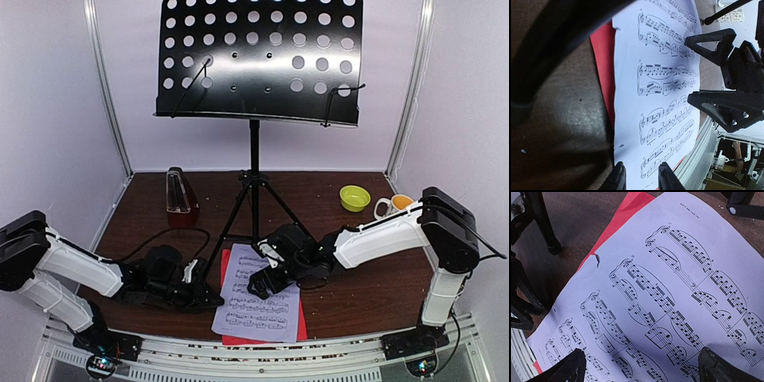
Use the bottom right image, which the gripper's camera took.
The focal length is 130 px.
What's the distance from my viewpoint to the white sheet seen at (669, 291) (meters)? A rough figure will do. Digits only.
0.11
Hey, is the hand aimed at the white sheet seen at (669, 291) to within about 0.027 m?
no
